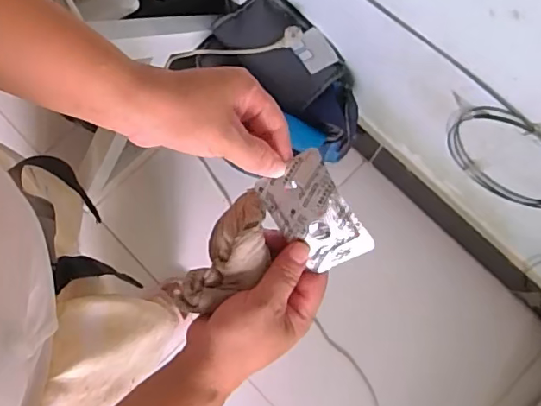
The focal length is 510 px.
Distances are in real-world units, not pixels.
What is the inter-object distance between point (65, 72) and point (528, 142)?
75.3 centimetres

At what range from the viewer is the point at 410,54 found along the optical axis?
35.18 inches

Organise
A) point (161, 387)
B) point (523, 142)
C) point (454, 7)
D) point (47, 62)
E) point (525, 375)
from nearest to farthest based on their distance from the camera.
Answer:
point (47, 62)
point (161, 387)
point (454, 7)
point (523, 142)
point (525, 375)

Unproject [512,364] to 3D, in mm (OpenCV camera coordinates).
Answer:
(532, 357, 1158)

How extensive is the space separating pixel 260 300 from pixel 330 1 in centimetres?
75.0

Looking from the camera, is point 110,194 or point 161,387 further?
point 110,194

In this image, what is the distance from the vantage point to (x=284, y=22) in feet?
3.508

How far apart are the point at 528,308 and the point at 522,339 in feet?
0.264

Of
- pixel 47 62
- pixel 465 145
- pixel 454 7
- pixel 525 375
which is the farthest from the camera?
pixel 525 375

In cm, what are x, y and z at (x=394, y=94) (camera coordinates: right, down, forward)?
(24.4, -21.4, 102.2)

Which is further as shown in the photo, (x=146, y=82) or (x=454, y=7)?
(x=454, y=7)

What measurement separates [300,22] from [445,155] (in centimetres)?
40.1

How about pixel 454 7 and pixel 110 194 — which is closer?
pixel 454 7

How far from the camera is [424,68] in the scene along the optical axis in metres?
0.897

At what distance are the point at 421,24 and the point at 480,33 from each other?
9.9cm

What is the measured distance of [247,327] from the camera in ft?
1.127

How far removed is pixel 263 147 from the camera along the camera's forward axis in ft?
1.099

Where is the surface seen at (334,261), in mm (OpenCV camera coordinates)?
(45, 42, 366)

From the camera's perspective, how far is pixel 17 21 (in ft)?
0.904

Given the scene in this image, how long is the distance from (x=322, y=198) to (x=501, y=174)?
72.4 cm

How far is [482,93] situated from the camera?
0.835 m

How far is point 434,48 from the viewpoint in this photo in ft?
2.760

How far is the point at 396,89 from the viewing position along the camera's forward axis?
1.005 meters
